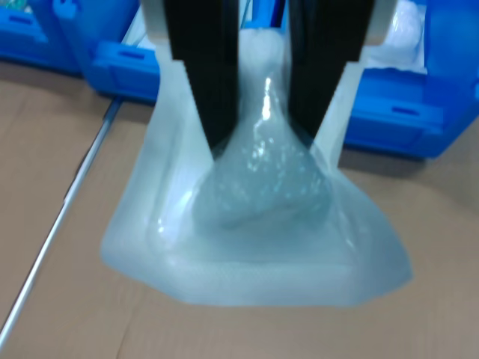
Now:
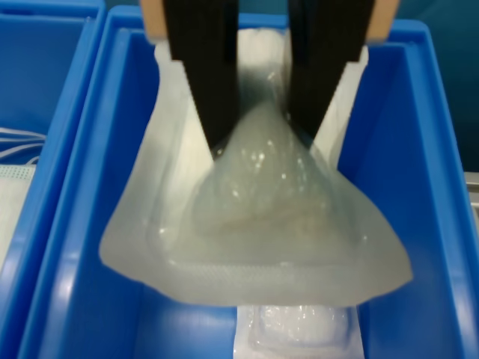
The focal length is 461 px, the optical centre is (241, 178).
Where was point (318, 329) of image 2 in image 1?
[401, 41]
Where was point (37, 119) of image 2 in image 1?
out of view
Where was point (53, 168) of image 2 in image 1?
out of view
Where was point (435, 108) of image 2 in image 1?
out of view
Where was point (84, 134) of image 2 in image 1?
out of view
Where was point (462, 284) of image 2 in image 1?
out of view
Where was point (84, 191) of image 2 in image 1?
out of view
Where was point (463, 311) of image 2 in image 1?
out of view
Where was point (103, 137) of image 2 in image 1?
out of view
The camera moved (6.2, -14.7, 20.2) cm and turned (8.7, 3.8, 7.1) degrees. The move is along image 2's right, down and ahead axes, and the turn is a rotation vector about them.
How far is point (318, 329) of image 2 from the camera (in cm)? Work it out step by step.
Same point in image 1: (401, 41)
Lens distortion: small
With the camera's turn undone = (401, 41) rotated by (-8.7, -3.8, -7.1) degrees = (350, 100)
Shift in y = 100 - 329 = -229 px
Pixels from centre = 100 - 178 = -78 px
Depth = (focal length * move down - pixels from centre * move ahead) / shift = (461 * (-14.7) - (-78) * 20.2) / (-229) = (-6776.7 - (-1575.6)) / (-229) = -5201.1 / (-229) = 22.7 cm
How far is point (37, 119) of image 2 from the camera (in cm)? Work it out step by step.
Same point in image 1: out of view, so can't triangulate
Depth by eye ≈ 27.5 cm
